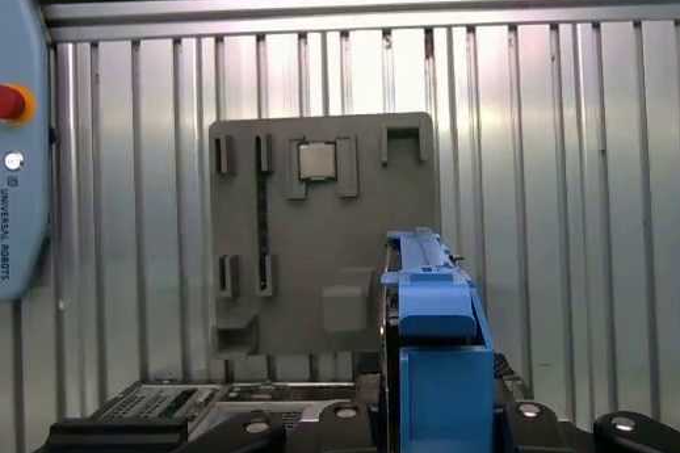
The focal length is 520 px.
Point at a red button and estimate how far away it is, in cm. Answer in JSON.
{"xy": [1, 101], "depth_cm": 43.9}
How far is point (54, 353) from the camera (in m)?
0.49
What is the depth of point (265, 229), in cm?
47.6
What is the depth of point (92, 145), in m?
0.49
